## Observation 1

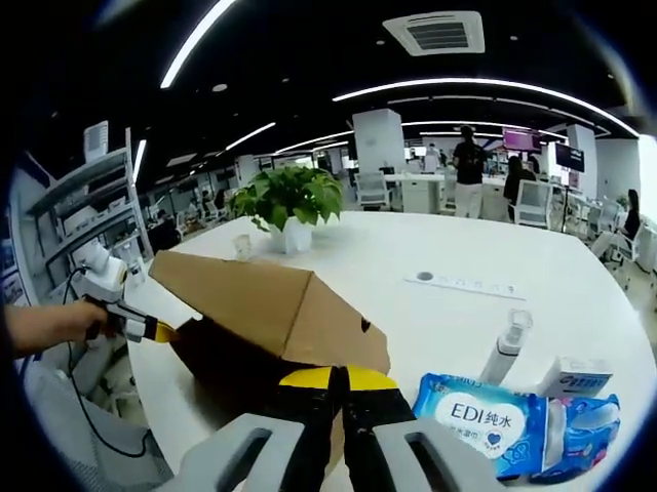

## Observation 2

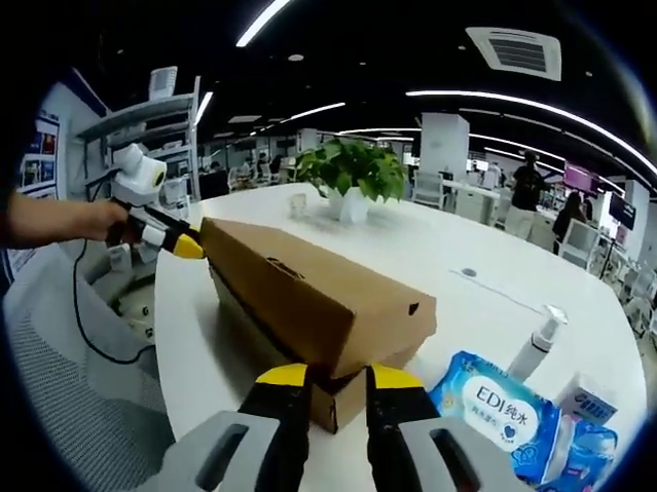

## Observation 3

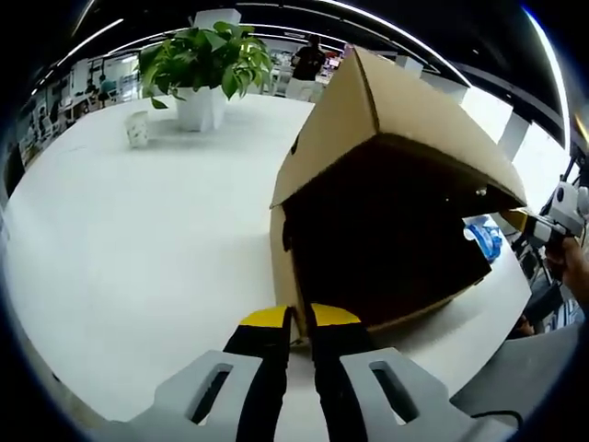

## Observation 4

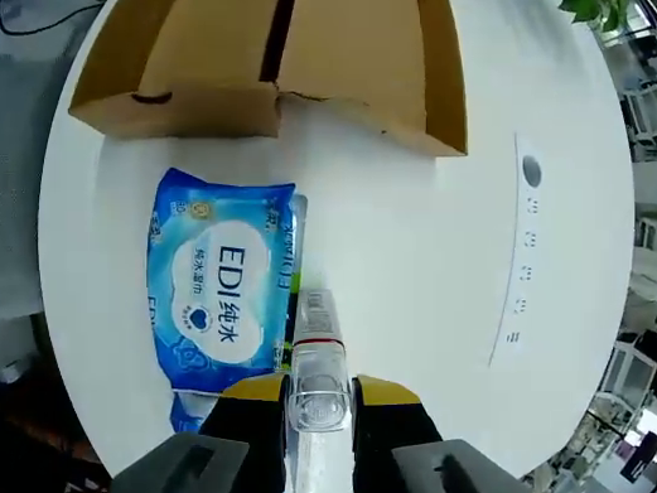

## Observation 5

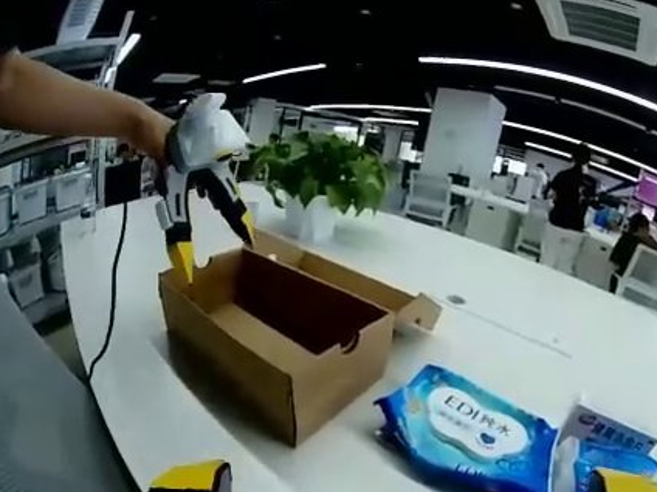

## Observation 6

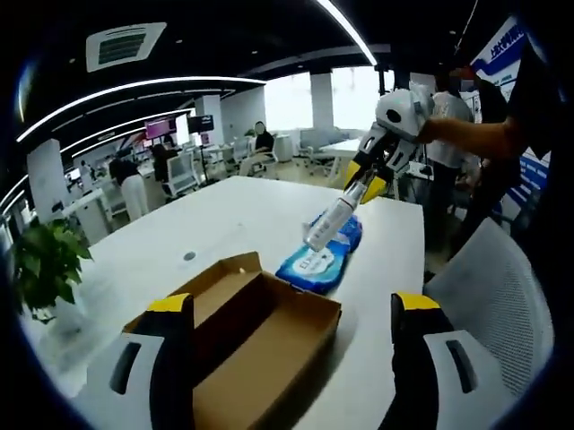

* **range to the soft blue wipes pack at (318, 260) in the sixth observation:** 0.42 meters
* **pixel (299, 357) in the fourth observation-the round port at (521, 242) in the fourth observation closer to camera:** Pixel (299, 357) in the fourth observation
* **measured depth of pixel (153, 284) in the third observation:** 0.16 meters
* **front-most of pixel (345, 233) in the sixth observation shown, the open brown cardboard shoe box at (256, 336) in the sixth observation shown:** The open brown cardboard shoe box at (256, 336) in the sixth observation shown
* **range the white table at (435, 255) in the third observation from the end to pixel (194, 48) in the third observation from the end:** 0.31 meters
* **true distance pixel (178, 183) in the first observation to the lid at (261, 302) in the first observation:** 6.89 meters
